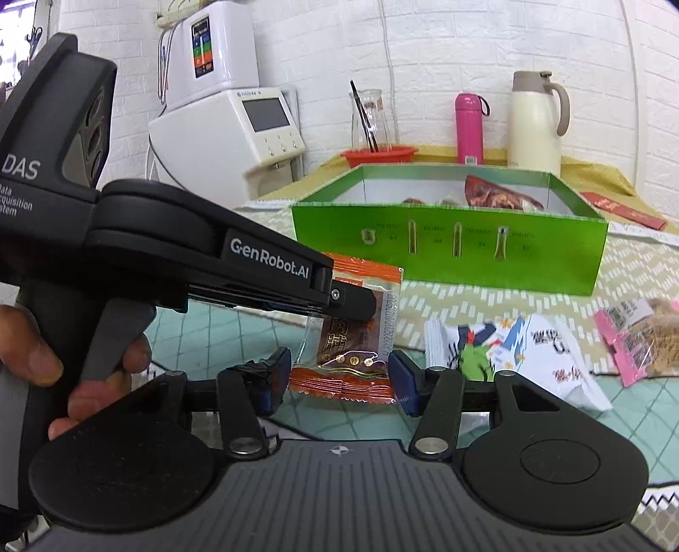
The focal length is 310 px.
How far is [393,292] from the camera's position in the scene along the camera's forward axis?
0.575ft

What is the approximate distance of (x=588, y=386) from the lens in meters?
0.122

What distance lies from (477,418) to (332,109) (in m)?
0.858

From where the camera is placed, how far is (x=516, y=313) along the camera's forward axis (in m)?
0.212

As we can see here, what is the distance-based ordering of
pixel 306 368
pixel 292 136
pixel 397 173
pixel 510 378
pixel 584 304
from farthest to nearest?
1. pixel 292 136
2. pixel 397 173
3. pixel 584 304
4. pixel 306 368
5. pixel 510 378

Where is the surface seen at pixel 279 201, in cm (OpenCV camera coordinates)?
(-11.8, -14.4, 59.1)

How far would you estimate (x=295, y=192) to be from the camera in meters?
0.641

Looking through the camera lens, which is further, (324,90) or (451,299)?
(324,90)

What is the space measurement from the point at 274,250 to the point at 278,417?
0.357ft

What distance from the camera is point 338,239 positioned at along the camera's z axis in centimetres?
27.6

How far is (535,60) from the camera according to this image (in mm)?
510

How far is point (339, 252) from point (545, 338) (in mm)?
186

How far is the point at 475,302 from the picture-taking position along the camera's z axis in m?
0.231

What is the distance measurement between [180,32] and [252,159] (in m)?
0.495

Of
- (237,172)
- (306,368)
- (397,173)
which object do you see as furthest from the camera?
(237,172)

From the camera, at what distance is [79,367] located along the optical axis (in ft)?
0.244

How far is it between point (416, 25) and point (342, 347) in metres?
0.820

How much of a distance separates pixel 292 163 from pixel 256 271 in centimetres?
90.3

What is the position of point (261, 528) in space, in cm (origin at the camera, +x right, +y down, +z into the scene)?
(-1.2, 3.8, 3.5)

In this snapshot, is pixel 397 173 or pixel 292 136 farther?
pixel 292 136

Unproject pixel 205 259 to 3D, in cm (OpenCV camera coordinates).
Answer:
(-3.4, -0.4, 7.5)

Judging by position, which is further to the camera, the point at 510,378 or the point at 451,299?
the point at 451,299

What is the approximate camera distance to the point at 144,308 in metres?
0.096
